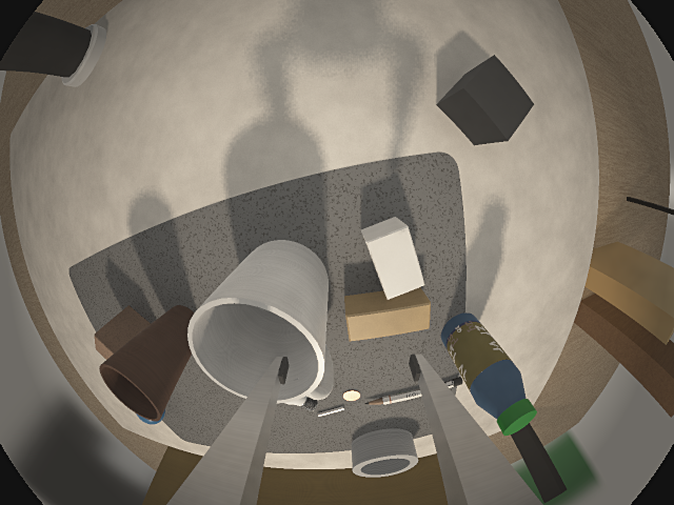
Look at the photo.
<question>checking depth order, the surface at (402, 492) or the cup at (151, 364) nearer the camera?</question>
<answer>the cup at (151, 364)</answer>
<question>I need to know which is nearer the camera, the pencil at (412, 394) or the block at (385, 314).</question>
<answer>the block</answer>
<question>whether the coin at (351, 395) is farther from the viewer than the mug at (261, 334)
Write 1 for yes and 0 for no.</question>
<answer>1</answer>
